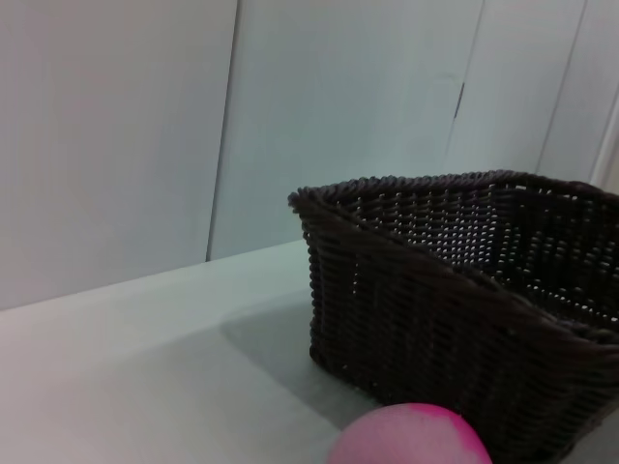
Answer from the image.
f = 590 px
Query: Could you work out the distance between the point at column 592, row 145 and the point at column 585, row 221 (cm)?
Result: Approximately 60.8 cm.
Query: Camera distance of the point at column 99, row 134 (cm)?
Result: Approximately 43.2 cm.
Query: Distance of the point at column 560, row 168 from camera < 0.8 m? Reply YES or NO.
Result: NO.
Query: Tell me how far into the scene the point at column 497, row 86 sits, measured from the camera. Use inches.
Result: Approximately 33.9 in.
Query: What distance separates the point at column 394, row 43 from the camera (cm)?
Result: Approximately 64.3 cm.
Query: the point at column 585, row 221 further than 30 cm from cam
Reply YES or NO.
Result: YES.
